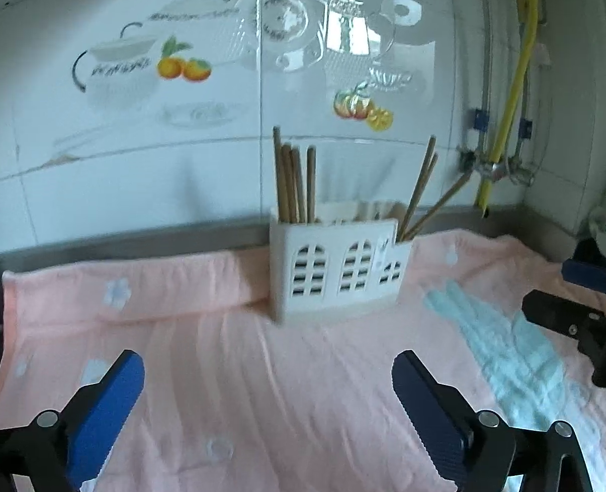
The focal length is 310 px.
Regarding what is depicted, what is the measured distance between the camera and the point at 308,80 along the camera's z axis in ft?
1.184

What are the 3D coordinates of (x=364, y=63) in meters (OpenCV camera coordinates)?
(0.091, -0.254, 0.373)

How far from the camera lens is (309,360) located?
1.119 ft

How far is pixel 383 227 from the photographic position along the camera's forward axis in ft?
1.199

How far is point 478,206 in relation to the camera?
0.563 metres

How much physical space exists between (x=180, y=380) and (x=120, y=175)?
10.10 inches

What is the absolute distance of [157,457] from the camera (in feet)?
0.676

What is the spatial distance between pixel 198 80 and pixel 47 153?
0.693 ft

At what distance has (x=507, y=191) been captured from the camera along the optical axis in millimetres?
587

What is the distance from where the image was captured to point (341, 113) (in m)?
0.397

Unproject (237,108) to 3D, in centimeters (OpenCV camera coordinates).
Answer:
(-7.7, -17.0, 34.8)

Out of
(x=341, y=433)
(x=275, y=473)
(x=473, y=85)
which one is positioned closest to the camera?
(x=275, y=473)

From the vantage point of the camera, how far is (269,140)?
38.1 cm

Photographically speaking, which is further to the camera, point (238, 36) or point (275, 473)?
point (238, 36)

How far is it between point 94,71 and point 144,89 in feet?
0.232

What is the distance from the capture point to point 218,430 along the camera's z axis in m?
0.245

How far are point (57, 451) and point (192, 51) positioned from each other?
1.257ft

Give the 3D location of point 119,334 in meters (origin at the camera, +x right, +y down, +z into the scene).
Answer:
(-0.235, 0.113, 0.338)

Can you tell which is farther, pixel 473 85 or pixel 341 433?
pixel 473 85

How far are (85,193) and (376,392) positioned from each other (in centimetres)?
42.3

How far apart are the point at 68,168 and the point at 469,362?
1.862 feet

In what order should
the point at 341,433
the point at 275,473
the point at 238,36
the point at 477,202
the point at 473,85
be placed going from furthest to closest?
the point at 477,202
the point at 473,85
the point at 238,36
the point at 341,433
the point at 275,473

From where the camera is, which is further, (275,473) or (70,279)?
(70,279)
